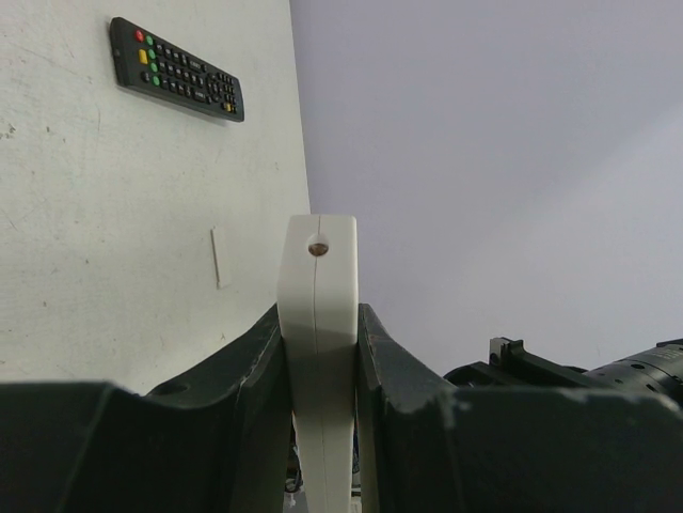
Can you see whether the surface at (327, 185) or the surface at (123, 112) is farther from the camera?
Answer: surface at (327, 185)
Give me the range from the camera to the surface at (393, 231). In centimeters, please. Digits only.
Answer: 82.5
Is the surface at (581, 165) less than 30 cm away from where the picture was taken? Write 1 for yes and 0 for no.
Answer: 0
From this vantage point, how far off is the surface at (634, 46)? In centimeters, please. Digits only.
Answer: 71.7
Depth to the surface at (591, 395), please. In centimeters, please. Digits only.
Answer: 3.8
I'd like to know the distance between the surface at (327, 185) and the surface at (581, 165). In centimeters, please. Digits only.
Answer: 47.0
